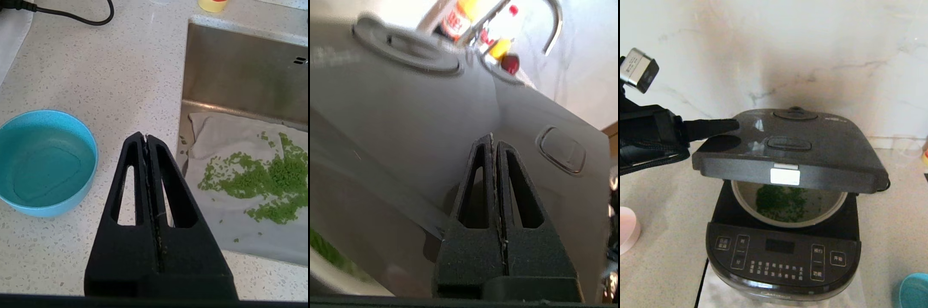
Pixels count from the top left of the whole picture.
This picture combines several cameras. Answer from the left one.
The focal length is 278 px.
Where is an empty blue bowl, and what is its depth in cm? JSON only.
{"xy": [40, 162], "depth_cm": 31.5}
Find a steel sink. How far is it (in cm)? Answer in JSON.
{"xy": [250, 86], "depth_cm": 59.1}
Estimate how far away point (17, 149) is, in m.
0.304
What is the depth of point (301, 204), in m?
0.560
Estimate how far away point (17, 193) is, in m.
0.296
